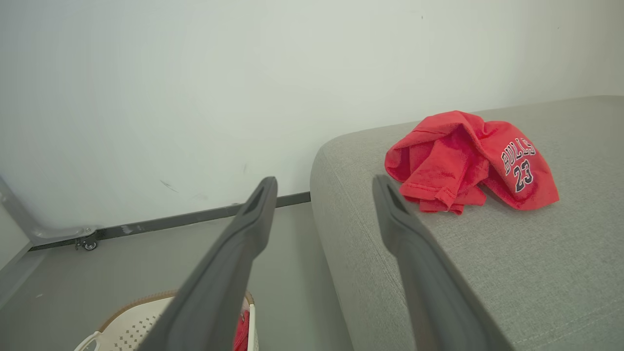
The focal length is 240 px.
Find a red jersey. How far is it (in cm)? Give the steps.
Pixel: (468, 161)
Edge pixels: (467, 113), (473, 204)
Span in pixels = √((473 − 467)² + (204 − 113)²) = 91 px
Real span ≈ 11.4 cm
Distance from the camera = focal length × real span ÷ span in pixels = 240 × 11.4 ÷ 91 = 30.1 cm
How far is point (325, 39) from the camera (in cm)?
66.6
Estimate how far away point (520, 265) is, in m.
0.253
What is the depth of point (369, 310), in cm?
31.4
